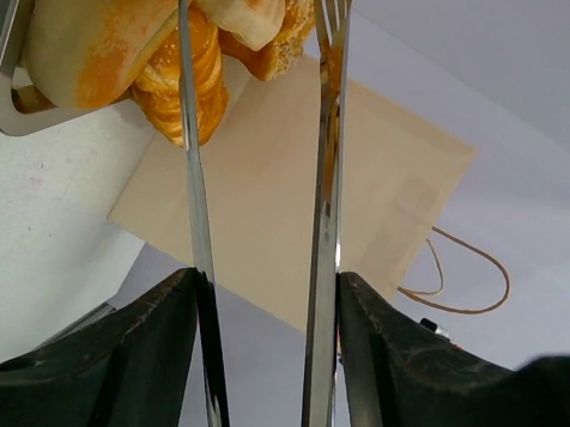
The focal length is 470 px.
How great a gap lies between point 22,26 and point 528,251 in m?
1.034

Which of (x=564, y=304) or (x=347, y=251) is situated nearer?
(x=347, y=251)

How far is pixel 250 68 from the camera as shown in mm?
421

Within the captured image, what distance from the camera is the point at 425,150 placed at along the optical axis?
49.8 cm

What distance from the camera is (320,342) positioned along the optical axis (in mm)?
139

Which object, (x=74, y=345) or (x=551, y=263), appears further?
(x=551, y=263)

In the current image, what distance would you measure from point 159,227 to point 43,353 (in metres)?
0.414

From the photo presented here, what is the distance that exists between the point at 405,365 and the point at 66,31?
6.81 inches

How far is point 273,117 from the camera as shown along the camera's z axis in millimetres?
497

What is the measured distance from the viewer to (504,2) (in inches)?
27.91

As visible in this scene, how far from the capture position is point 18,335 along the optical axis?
1.392ft

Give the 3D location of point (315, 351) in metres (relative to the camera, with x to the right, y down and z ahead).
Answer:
(0.009, 0.041, 0.138)

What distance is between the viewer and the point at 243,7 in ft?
0.887

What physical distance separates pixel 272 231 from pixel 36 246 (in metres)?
0.223

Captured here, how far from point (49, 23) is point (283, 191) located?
33.4 centimetres

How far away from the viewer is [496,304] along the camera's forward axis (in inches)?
38.94

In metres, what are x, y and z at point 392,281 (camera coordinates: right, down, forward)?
(0.114, 0.073, 0.497)

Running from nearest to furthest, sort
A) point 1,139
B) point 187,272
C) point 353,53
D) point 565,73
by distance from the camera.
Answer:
point 187,272
point 1,139
point 565,73
point 353,53

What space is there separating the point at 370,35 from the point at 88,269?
2.351ft

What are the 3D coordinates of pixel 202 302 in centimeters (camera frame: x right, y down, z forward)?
(-2.5, 2.7, 14.1)

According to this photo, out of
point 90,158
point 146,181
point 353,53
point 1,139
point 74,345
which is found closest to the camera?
point 74,345

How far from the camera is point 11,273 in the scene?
1.081ft

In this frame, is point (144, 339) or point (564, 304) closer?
point (144, 339)
